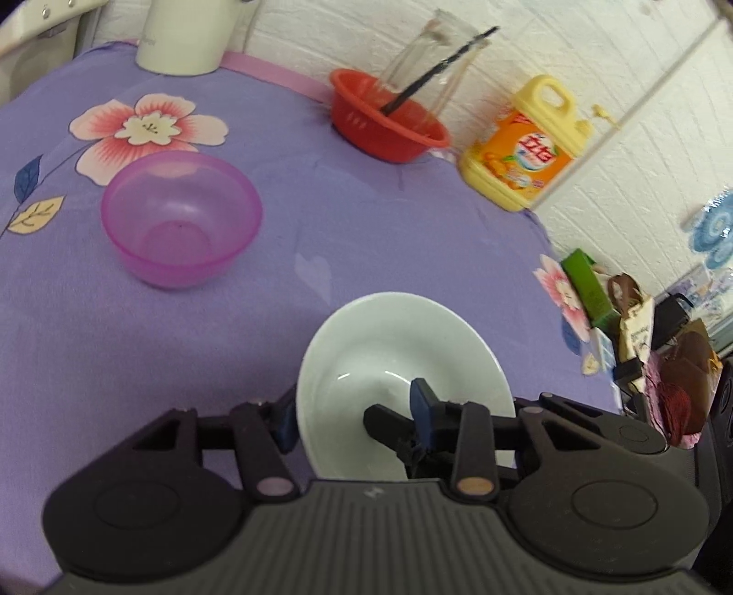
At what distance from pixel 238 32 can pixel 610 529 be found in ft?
2.00

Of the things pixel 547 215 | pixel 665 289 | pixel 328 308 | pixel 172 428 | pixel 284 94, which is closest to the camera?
pixel 172 428

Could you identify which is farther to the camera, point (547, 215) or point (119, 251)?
point (547, 215)

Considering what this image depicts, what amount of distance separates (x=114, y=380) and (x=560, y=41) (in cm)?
69.1

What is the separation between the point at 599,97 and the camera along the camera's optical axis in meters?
0.45

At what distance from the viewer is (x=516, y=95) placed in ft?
1.39

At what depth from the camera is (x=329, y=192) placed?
312mm

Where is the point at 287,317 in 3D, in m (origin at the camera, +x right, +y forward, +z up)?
(-0.058, 0.215, -0.009)

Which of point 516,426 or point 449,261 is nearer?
point 516,426

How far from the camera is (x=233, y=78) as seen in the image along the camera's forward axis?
353mm

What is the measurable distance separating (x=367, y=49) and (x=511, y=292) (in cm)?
41.4

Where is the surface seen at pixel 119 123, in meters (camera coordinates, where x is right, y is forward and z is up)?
(-0.241, 0.216, 0.169)

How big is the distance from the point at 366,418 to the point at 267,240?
0.494 feet

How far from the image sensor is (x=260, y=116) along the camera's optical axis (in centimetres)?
32.9

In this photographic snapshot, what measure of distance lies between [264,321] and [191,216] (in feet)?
0.31

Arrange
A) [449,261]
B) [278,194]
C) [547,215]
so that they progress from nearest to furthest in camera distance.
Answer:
[278,194], [449,261], [547,215]

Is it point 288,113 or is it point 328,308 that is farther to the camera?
point 288,113

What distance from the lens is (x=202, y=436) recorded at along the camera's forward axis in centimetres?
8.4

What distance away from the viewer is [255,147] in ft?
0.96

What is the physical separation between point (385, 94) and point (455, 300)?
0.27 metres

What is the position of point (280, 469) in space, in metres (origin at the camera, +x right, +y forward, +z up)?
(-0.021, 0.066, -0.036)

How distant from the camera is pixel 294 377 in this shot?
196mm

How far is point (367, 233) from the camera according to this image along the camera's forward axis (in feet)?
1.00
